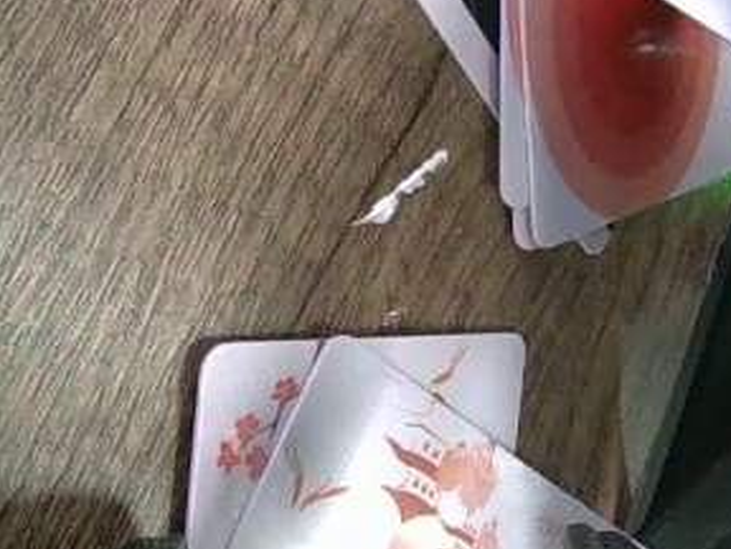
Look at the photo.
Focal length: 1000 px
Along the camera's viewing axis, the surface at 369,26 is 0.111 m out.
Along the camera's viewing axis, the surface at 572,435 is 0.148 m out.
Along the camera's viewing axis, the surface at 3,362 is 0.085 m out.
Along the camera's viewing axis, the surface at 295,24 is 0.103 m out.
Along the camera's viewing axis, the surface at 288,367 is 0.107 m out.
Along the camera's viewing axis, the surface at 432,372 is 0.123 m out.
